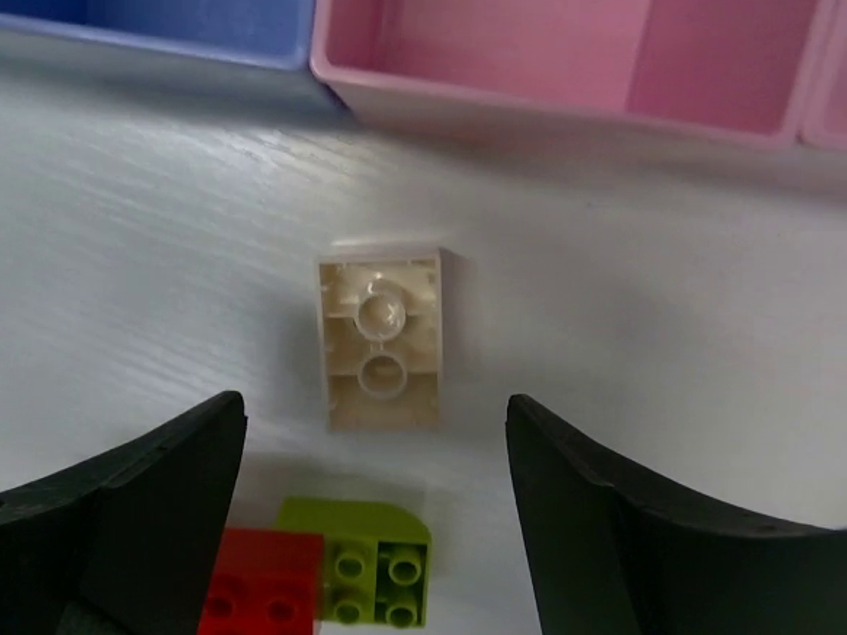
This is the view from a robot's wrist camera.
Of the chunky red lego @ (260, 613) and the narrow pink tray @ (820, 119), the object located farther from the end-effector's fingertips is the narrow pink tray.
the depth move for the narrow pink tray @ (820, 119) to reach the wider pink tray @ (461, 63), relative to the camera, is farther
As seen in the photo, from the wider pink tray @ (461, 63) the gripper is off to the left.
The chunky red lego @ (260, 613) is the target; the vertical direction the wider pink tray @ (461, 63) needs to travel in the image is down.
